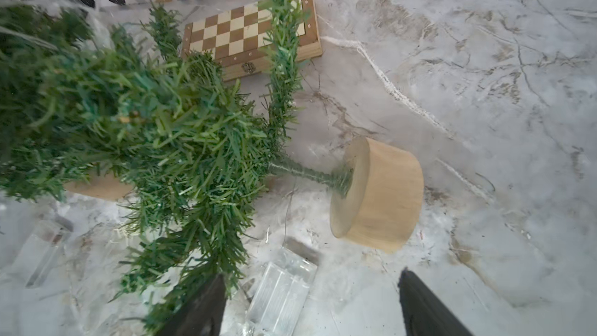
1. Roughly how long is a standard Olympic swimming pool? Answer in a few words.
50 metres.
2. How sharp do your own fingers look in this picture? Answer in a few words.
Dark and blurry, out of focus.
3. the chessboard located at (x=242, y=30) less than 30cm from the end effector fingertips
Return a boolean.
False
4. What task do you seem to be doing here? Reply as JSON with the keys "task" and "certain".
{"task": "picking up or moving small items on a tabletop", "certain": false}
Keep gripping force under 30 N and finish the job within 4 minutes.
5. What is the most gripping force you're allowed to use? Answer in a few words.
Under 30 N.
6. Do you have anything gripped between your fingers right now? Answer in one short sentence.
No, there is nothing gripped between my fingers.
